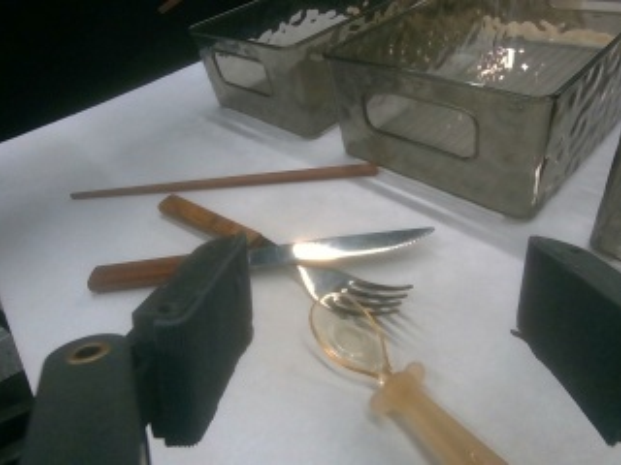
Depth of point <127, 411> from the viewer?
5.3 cm.
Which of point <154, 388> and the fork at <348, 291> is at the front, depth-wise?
Going with point <154, 388>.
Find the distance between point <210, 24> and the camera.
Depth: 40.4 cm.
